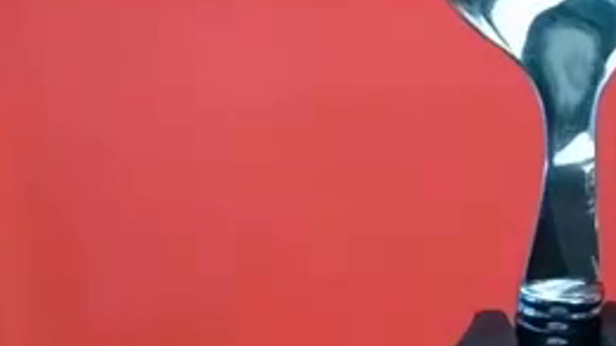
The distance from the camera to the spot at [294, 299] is 28.8 cm.
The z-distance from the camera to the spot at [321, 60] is 25.2 cm.
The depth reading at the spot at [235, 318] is 31.3 cm.
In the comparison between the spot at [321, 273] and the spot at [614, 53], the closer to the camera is the spot at [614, 53].
